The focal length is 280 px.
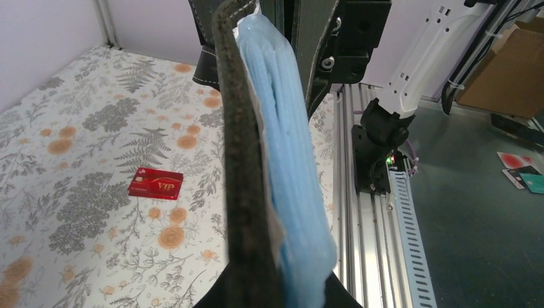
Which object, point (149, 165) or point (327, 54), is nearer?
point (327, 54)

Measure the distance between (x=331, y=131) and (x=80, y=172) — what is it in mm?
532

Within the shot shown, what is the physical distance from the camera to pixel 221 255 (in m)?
0.437

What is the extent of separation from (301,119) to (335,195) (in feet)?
1.605

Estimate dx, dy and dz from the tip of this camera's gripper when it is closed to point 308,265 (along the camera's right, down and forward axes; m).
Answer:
(0.006, -0.008, -0.030)

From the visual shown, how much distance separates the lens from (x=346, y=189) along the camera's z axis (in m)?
0.562

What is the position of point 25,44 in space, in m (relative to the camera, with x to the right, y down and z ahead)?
(-0.536, -0.235, 0.595)

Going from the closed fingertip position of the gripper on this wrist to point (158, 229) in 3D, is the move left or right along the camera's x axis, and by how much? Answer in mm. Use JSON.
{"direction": "left", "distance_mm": 189}

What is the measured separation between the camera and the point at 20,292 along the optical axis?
36.7 cm

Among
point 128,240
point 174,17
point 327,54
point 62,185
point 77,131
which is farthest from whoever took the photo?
point 174,17

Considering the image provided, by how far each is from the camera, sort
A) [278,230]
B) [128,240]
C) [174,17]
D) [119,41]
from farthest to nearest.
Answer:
1. [119,41]
2. [174,17]
3. [128,240]
4. [278,230]

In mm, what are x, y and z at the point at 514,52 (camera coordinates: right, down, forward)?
(615, -256, 701)

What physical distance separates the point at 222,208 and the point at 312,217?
441mm

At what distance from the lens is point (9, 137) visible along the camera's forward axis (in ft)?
1.751

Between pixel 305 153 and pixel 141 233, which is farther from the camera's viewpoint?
pixel 141 233

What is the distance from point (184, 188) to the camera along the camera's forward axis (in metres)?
0.510

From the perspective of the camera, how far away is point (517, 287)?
46.4cm

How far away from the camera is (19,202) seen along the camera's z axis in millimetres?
449

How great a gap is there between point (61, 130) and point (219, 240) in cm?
41.1

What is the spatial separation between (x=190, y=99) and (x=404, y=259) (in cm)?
57.6

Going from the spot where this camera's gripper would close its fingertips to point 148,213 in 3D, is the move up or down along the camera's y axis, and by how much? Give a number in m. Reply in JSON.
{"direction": "down", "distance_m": 0.068}

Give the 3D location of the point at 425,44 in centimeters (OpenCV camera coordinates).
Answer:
(23.3, -16.6, 42.2)

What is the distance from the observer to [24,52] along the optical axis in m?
0.600

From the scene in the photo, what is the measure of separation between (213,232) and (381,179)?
0.349 m

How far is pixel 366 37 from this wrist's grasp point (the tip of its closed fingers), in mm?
124

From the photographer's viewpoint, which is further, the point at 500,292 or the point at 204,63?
the point at 500,292

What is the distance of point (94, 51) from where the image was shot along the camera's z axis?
0.771 metres
